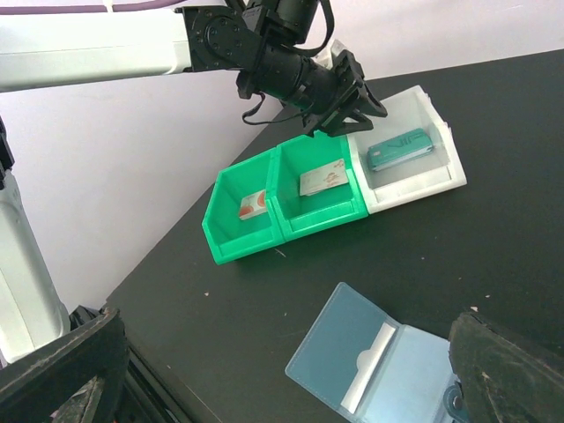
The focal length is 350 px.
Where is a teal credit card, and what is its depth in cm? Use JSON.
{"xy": [414, 144], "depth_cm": 51.8}
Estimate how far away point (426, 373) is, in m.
0.30
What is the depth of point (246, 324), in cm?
45.2
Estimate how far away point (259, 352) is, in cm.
41.1
